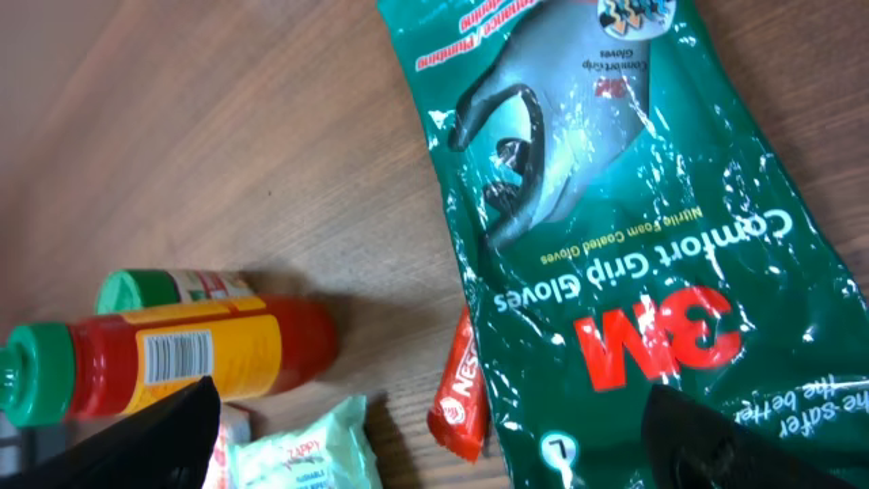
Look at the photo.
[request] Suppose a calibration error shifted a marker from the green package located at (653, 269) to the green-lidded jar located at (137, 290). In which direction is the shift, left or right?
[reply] Left.
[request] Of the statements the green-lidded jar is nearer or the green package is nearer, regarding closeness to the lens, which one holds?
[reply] The green package is nearer.
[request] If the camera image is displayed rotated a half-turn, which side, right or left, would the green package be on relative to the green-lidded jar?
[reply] Left.
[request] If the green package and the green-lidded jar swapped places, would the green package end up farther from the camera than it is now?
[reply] Yes.
